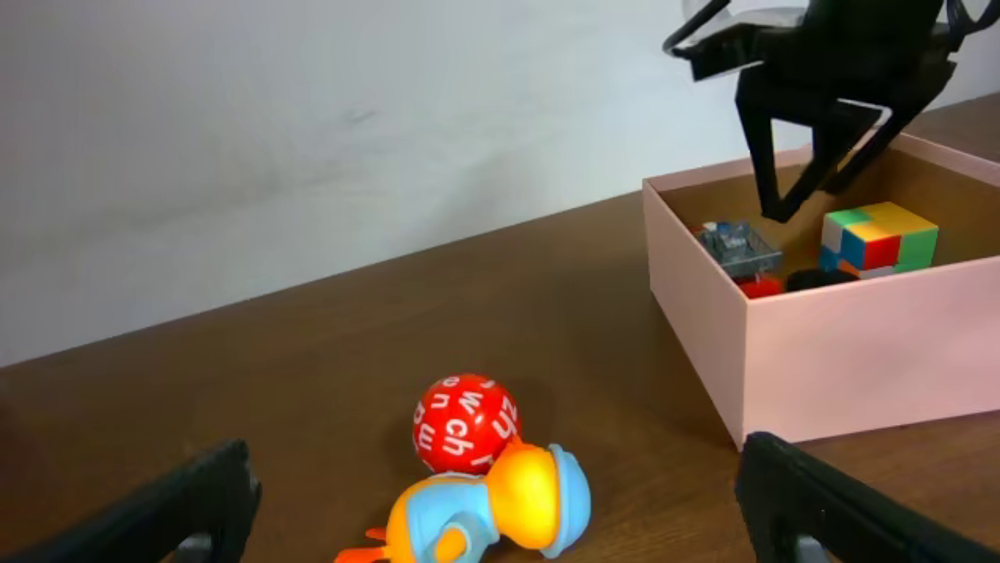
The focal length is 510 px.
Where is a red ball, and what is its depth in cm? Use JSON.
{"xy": [466, 423], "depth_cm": 27.3}
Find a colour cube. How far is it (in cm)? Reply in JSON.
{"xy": [880, 240], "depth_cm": 33.5}
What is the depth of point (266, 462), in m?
0.362
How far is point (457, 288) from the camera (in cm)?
52.4
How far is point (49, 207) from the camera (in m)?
0.541
